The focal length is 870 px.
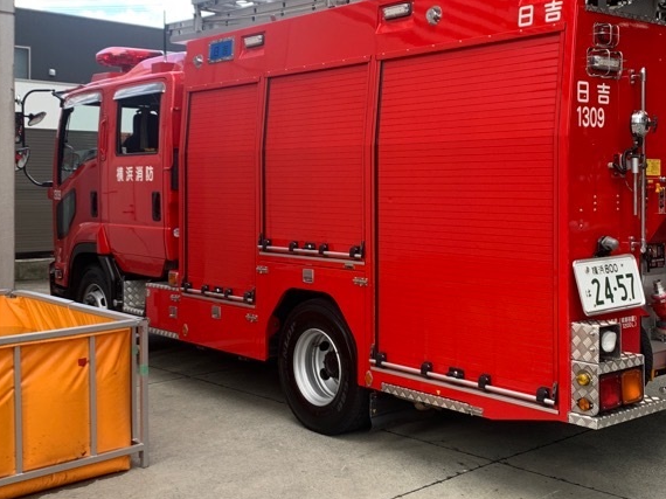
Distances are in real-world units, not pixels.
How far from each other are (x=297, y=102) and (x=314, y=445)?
8.11 ft

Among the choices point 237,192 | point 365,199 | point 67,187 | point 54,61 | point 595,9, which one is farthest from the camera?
point 54,61

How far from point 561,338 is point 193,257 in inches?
153

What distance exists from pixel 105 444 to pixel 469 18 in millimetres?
3393

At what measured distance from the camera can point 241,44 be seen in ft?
23.1

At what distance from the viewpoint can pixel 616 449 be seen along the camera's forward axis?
19.3 ft

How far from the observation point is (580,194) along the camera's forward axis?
15.1 feet

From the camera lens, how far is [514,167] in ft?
15.8

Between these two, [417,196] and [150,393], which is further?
[150,393]

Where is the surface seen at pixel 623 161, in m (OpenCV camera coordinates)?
(1.62, -0.49, 4.79)

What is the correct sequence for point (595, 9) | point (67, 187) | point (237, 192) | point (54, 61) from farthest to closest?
point (54, 61)
point (67, 187)
point (237, 192)
point (595, 9)

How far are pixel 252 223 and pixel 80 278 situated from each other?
352 centimetres

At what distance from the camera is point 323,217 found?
20.4ft

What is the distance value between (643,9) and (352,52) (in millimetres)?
1925

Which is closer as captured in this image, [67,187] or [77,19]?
[67,187]

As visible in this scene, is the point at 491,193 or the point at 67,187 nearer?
the point at 491,193

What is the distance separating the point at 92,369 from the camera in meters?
5.31

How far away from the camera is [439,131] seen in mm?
5279

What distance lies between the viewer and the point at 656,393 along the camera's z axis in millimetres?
5202

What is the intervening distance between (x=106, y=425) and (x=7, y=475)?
63 centimetres

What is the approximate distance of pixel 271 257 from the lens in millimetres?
6678

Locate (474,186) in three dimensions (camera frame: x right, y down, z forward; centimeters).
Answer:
(83, -37, 506)

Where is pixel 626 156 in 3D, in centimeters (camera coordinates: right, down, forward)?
(165, -52, 481)
